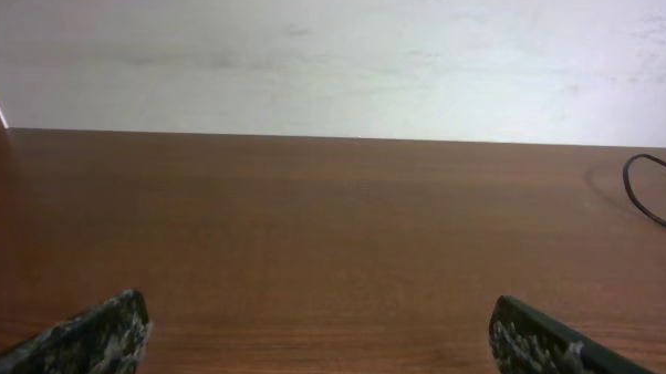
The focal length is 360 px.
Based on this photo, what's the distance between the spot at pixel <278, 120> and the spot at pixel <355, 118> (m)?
0.133 m or so.

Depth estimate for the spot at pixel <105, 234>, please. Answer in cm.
Estimated at 37.8 cm.

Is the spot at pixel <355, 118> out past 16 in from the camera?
yes

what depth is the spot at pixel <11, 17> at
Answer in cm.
53.0 cm or so.

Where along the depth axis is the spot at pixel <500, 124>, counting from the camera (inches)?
Roughly 24.5 in from the viewpoint.

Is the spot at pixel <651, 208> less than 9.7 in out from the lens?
no

